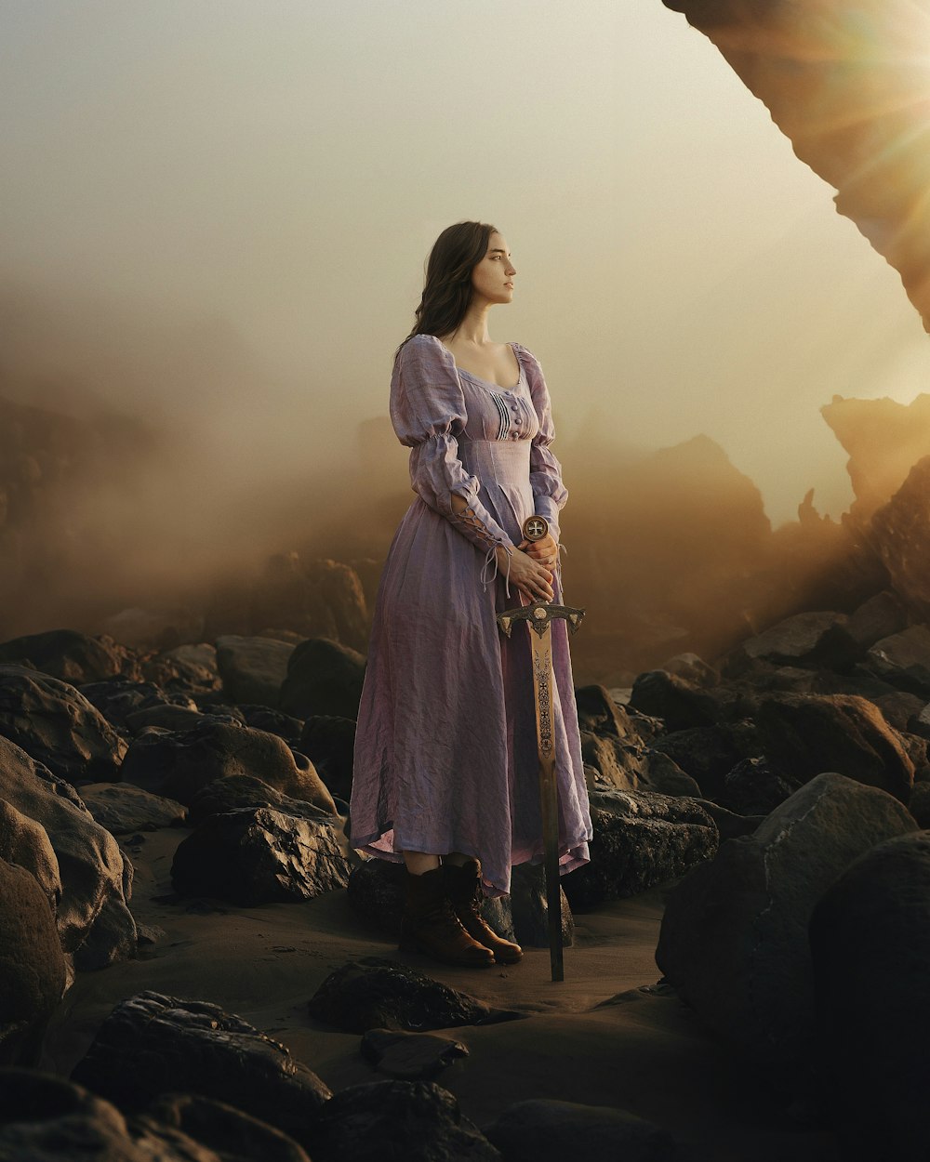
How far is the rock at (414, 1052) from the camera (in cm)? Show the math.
Edge pixels: (359, 1047), (467, 1056)
True size ≈ 24.7 cm
Apparent size = sqrt((467 - 359)^2 + (1056 - 1047)^2) = 108 px
Focal length ≈ 1230 px
Depth = focal length * true size / apparent size = 1230 * 24.7 / 108 = 281.3 cm
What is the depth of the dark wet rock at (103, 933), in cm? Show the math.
Edge pixels: (121, 897), (78, 971)
True size ≈ 26.3 cm
Apparent size = sqrt((121 - 78)^2 + (971 - 897)^2) = 86 px
Depth = focal length * true size / apparent size = 1230 * 26.3 / 86 = 376.2 cm
